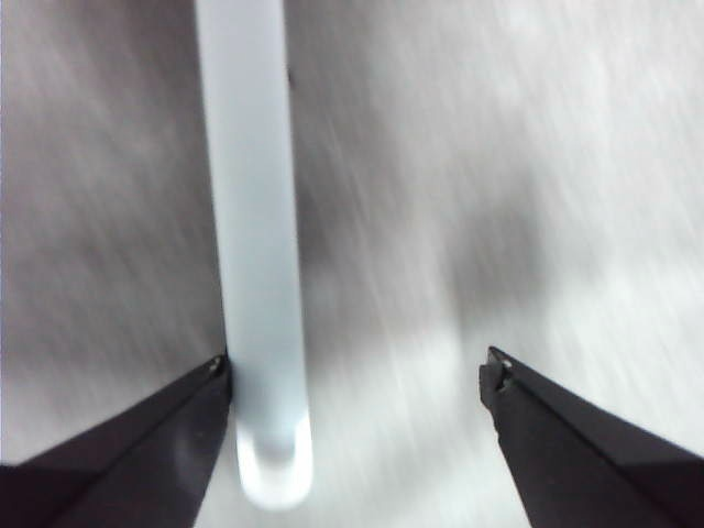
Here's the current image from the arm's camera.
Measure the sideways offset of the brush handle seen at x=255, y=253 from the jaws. It's 24 mm to the left.
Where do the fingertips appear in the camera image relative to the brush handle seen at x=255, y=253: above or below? The fingertips appear below the brush handle seen at x=255, y=253 in the camera image.
